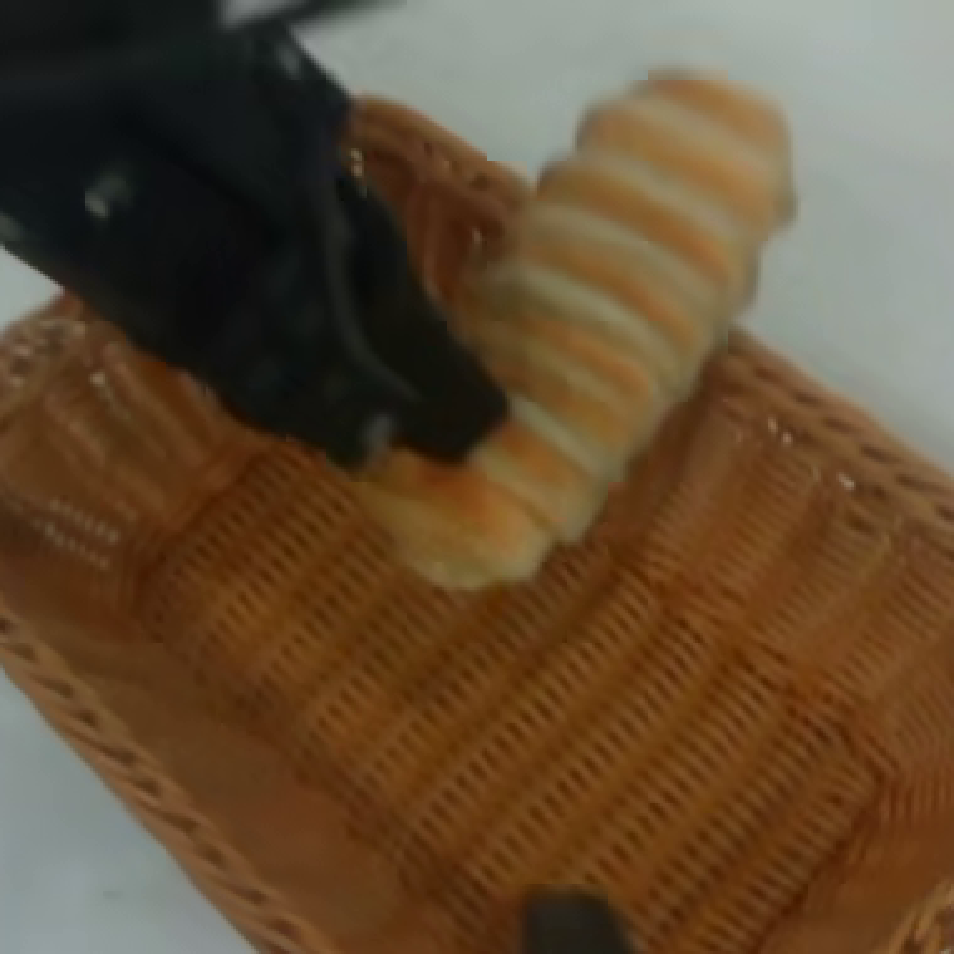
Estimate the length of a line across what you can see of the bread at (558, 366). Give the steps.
Real size ≈ 14.0 cm
Opposite edges: (420, 571), (745, 91)
Size in the image = √((745 - 420)² + (571 - 91)²) = 580 px
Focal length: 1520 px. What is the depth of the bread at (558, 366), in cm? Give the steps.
Distance = focal length · real size / size in the image = 1520 · 14.0 / 580 = 36.7 cm
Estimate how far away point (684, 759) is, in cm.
45.0
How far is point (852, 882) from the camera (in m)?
0.42
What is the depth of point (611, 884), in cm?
43.9
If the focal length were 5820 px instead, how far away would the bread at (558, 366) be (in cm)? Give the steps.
Distance = focal length · real size / size in the image = 5820 · 14.0 / 580 = 140.5 cm
